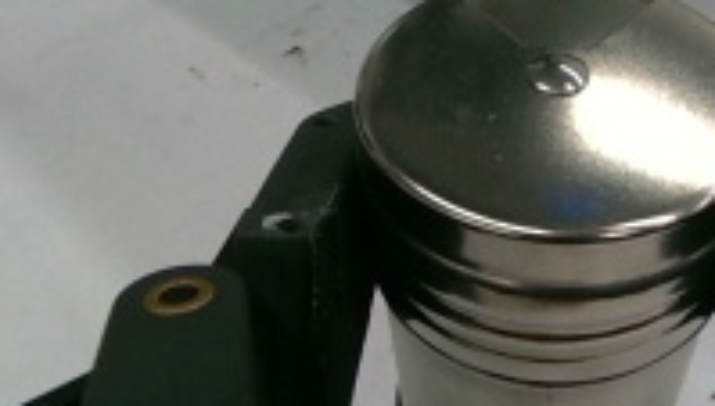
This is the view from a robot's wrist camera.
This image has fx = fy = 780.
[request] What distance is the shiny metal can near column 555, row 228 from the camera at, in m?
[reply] 0.056
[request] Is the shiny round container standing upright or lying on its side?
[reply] Standing upright
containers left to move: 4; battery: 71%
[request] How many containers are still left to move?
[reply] There are 4 containers left to move.
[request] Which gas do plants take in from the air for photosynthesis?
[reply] Carbon dioxide
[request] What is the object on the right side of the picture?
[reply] A shiny metal canister
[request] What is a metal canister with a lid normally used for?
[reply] Storing or dispensing things
